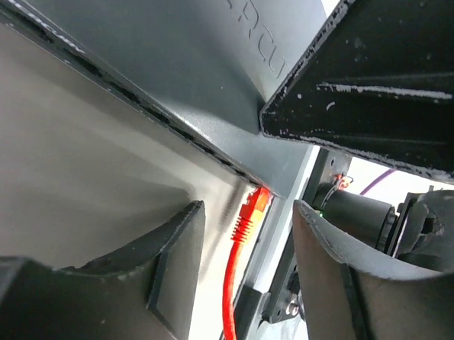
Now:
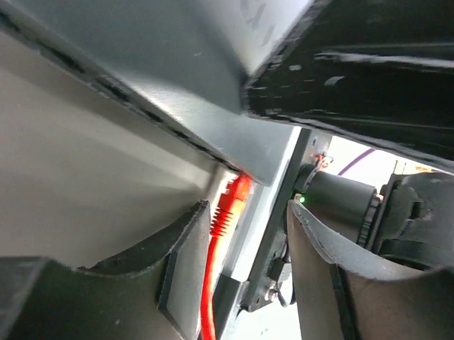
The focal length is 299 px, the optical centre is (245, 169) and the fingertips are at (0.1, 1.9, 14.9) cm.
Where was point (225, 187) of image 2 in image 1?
[246, 199]
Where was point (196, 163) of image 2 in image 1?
[222, 177]
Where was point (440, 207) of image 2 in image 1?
[452, 223]
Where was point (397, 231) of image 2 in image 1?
[410, 245]
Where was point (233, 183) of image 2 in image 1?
[252, 195]
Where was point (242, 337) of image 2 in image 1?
out of view
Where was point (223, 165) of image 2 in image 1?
[245, 179]
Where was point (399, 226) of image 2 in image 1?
[412, 240]
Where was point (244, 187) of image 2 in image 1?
[263, 198]
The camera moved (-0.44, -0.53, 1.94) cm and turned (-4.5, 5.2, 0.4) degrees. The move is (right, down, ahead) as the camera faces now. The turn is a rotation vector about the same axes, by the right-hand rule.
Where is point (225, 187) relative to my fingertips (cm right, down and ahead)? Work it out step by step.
In image 1: (246, 199)
Lens distortion: small
Corrected for the turn = (246, 199) rotated by (4.5, -5.2, -0.4) degrees = (219, 176)
Parallax in y = 176 − 187 = -11 px
Pixels from centre = 176 − 169 = 7 px
Depth = (focal length × move down − pixels from centre × move ahead) ÷ parallax = (299 × (-0.53) − 7 × 1.94) ÷ (-11) = (-158.47 − 13.58) ÷ (-11) = -172.05 ÷ (-11) = 15.6 cm
Right of the camera = (x − centre x) × depth ÷ focal length = (225 − 245) × 15.6 ÷ 299 = -1.0 cm
Down from the camera = (y − centre y) × depth ÷ focal length = (187 − 169) × 15.6 ÷ 299 = 0.9 cm
Offset = (right, down, depth) − fingertips = (-1.0, 0.9, 15.6) − (0.1, 1.9, 14.9) = (-1.1, -1.0, 0.7) cm
If I closed now, would that point be between the fingertips? maybe
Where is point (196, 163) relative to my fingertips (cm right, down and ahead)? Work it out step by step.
In image 1: (222, 177)
Lens distortion: small
Corrected for the turn = (222, 177) rotated by (4.5, -5.2, -0.4) degrees = (194, 154)
Parallax in y = 154 − 163 = -9 px, too small to triangulate
Estimated depth ≈ 13.5 cm
Right of the camera = (x − centre x) × depth ÷ focal length = (196 − 245) × 13.5 ÷ 299 = -2.2 cm
Down from the camera = (y − centre y) × depth ÷ focal length = (163 − 169) × 13.5 ÷ 299 = -0.3 cm
Offset = (right, down, depth) − fingertips = (-2.2, -0.3, 13.5) − (0.1, 1.9, 14.9) = (-2.3, -2.2, -1.4) cm
If I closed now, would that point be between the fingertips? no
